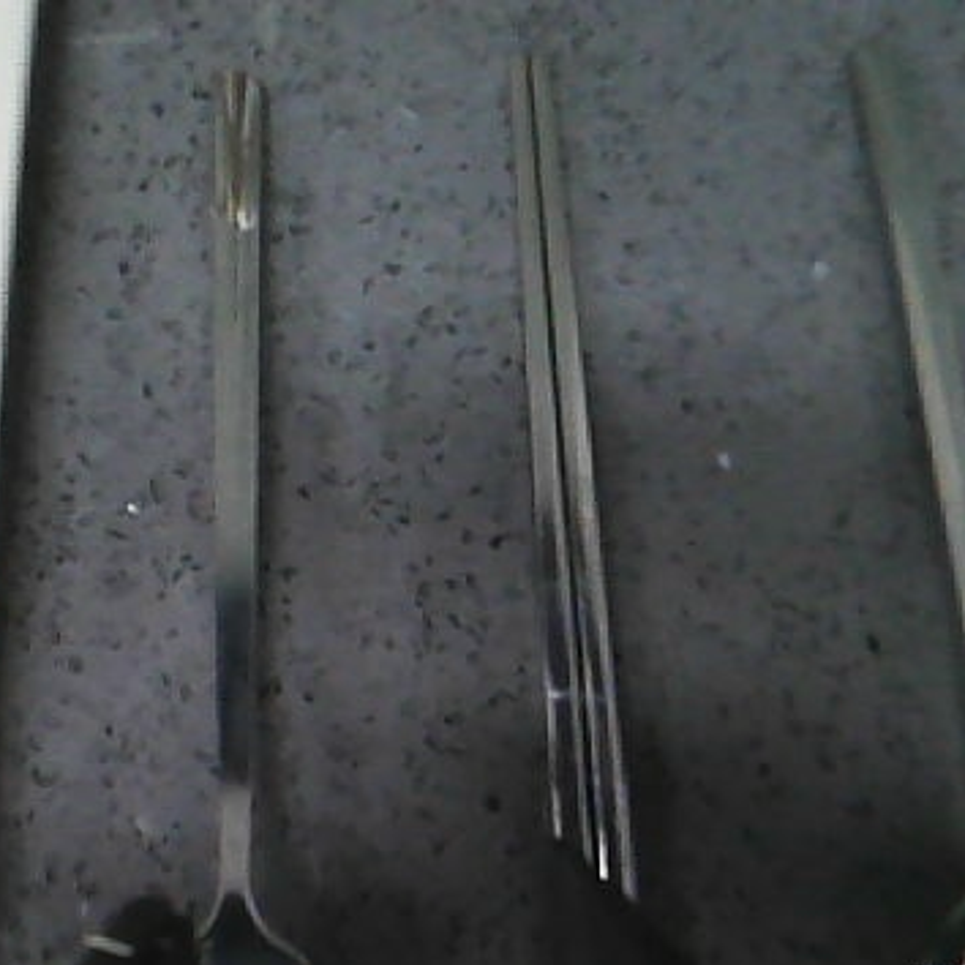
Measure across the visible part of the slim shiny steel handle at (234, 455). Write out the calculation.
Physical span ≈ 13.6 cm
Opposite edges: (229, 892), (239, 72)
Span in the image = √((239 - 229)² + (892 - 72)²) = 820 px
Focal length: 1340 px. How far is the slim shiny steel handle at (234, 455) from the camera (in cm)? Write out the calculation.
Distance from the camera = focal length × physical span / span in the image = 1340 × 13.6 / 820 = 22.2 cm
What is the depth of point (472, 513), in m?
0.22
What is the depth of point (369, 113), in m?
0.23
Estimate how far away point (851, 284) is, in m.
0.23
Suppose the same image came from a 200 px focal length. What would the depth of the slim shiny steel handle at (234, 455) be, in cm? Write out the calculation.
Distance from the camera = focal length × physical span / span in the image = 200 × 13.6 / 820 = 3.3 cm
